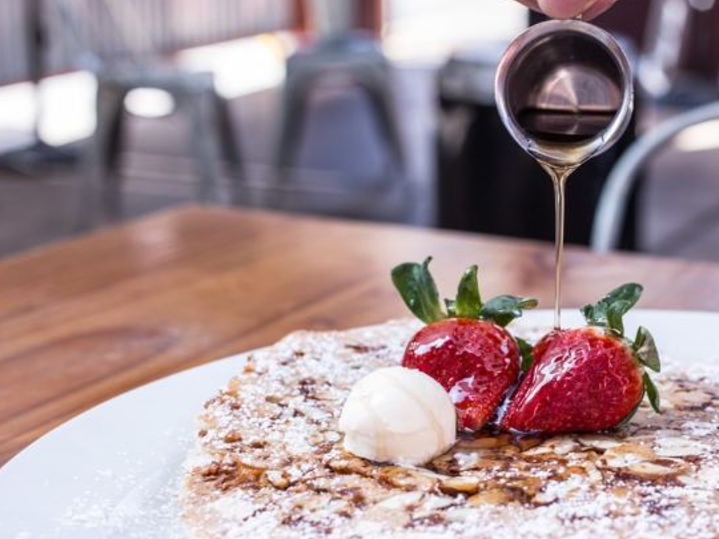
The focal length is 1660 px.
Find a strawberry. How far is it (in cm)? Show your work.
Position in the image: (462, 341)
Edge pixels: (421, 264), (497, 407)
Span in pixels = sqrt((497 - 421)^2 + (407 - 264)^2) = 162 px
Physical span ≈ 5.6 cm
Distance = focal length * physical span / span in pixels = 1660 * 5.6 / 162 = 57.4 cm
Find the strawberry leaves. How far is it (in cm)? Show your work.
Position in the image: (458, 305)
Edge pixels: (390, 278), (535, 305)
Span in pixels = sqrt((535 - 390)^2 + (305 - 278)^2) = 147 px
Physical span ≈ 5.2 cm
Distance = focal length * physical span / span in pixels = 1660 * 5.2 / 147 = 58.7 cm
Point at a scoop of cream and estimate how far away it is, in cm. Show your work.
Position in the image: (398, 417)
Edge pixels: (341, 414), (456, 419)
Span in pixels = sqrt((456 - 341)^2 + (419 - 414)^2) = 115 px
Physical span ≈ 3.7 cm
Distance = focal length * physical span / span in pixels = 1660 * 3.7 / 115 = 53.4 cm
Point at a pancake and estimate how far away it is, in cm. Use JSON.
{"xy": [515, 491], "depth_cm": 51.5}
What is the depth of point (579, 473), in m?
0.524
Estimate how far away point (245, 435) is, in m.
0.559
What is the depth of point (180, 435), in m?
0.578
